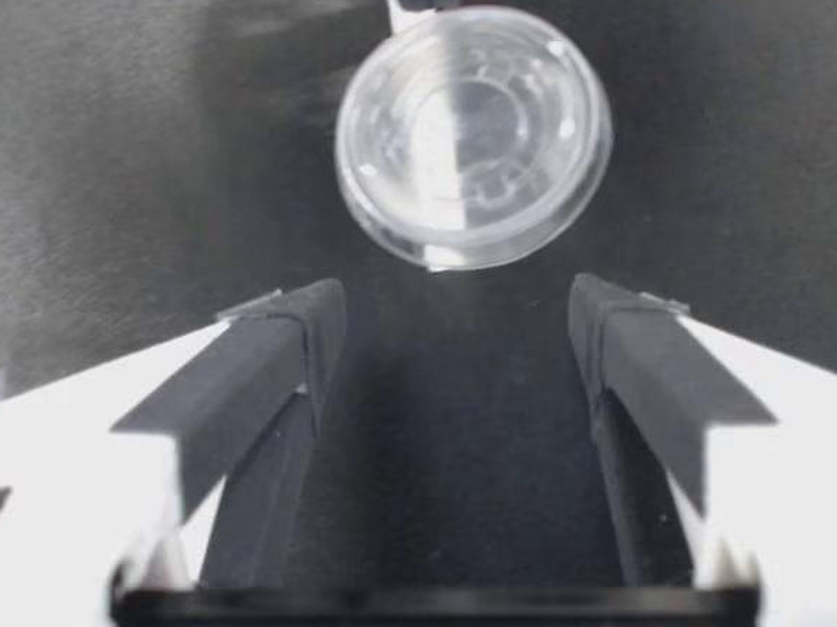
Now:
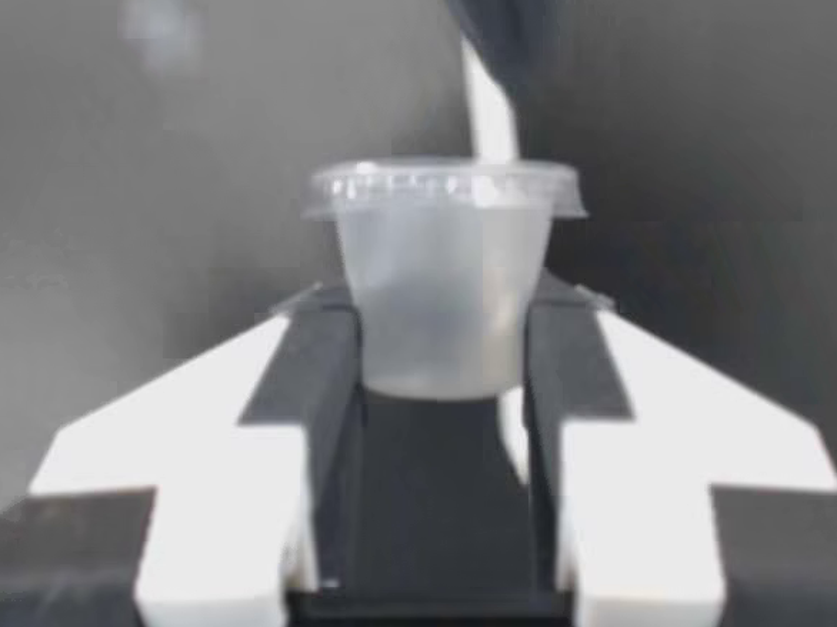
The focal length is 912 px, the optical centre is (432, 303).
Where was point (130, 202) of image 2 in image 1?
out of view
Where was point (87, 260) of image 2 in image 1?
out of view
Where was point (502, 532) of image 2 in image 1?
[424, 363]
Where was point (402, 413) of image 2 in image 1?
[288, 233]
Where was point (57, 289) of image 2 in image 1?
out of view
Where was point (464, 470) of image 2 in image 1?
[372, 294]
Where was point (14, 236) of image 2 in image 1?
out of view
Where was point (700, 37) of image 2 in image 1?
out of view
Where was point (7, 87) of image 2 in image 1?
out of view
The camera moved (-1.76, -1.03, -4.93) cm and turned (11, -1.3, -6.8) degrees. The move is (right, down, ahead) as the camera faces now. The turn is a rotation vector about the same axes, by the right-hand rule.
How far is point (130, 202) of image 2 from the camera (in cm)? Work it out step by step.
Match in image 1: out of view, so can't triangulate
Depth ≈ 28.0 cm
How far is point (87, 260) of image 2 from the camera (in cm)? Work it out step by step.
Match in image 1: out of view, so can't triangulate
Depth ≈ 27.4 cm
